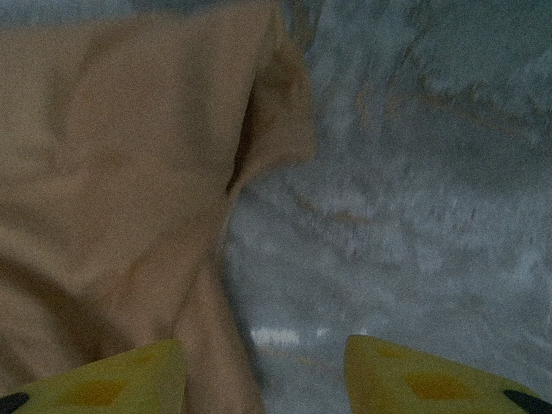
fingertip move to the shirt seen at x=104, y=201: Left 0.06 meters, up 0.02 meters, forward 0.05 meters
